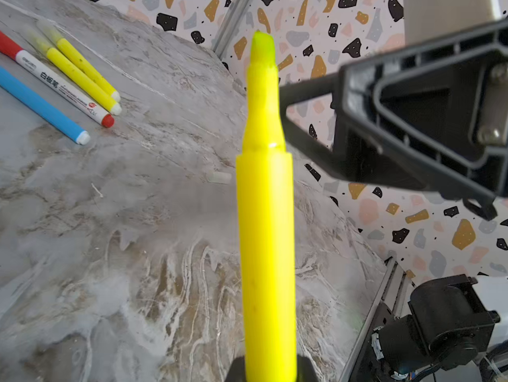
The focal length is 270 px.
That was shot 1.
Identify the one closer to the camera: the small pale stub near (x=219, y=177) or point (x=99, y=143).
Point (x=99, y=143)

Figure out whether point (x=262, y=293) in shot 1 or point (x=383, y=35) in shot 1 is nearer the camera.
Point (x=262, y=293) in shot 1

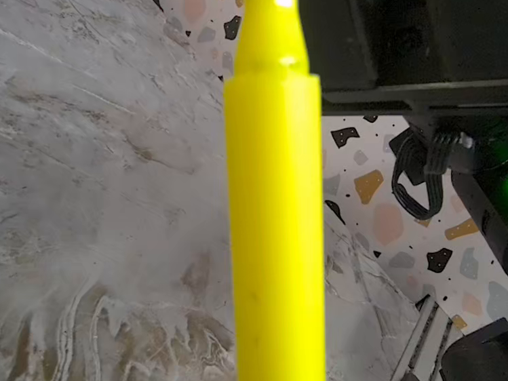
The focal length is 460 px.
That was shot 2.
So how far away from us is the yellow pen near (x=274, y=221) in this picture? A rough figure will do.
7 centimeters

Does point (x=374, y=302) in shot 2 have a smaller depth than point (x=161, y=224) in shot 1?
No

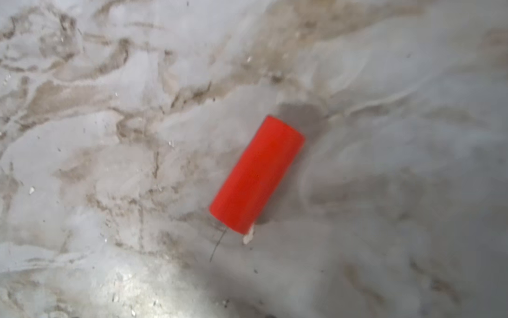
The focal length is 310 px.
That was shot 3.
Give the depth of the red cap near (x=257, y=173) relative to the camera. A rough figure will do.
11 centimeters

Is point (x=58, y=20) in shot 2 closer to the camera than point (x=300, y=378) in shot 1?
No

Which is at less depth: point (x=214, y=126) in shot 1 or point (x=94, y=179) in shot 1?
Point (x=94, y=179) in shot 1

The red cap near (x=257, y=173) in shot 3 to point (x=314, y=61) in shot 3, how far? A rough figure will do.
4 centimeters

